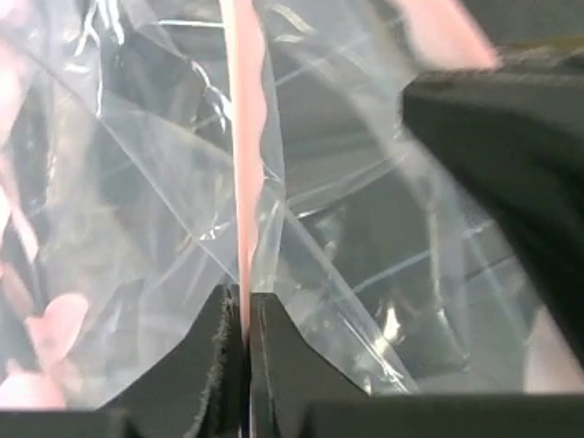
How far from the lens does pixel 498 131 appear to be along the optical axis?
0.325 feet

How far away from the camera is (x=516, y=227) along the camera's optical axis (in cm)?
10.6

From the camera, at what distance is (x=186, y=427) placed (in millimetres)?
76

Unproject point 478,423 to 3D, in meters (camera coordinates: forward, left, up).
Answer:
(0.034, -0.010, -0.011)

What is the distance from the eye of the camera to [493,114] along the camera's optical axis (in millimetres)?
98

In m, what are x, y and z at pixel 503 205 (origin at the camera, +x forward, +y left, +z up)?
(0.107, -0.034, 0.002)

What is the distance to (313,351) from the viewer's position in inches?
4.25

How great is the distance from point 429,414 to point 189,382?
6.5cm

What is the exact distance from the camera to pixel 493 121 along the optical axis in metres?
0.099

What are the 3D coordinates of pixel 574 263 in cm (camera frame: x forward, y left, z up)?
(9.7, -4.1, -0.7)

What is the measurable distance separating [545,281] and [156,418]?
65mm

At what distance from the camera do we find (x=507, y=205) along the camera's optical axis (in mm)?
106

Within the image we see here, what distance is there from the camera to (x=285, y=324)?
12.4 centimetres

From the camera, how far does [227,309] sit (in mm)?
134

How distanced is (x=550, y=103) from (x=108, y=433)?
76mm
